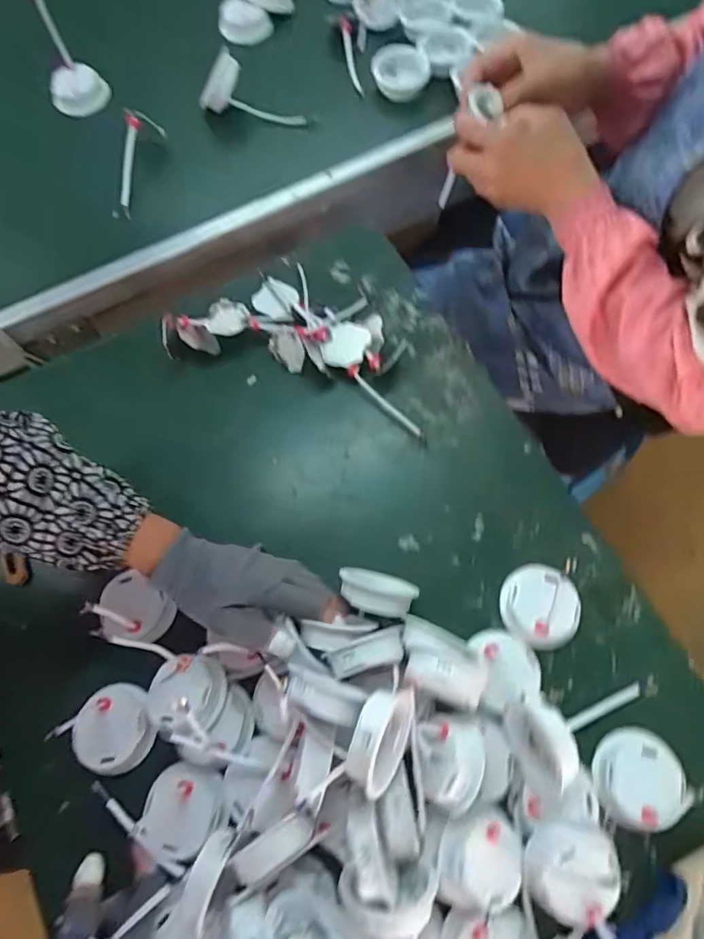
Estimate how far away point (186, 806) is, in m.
0.439
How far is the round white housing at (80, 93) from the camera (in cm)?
72.6
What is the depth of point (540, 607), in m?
0.483
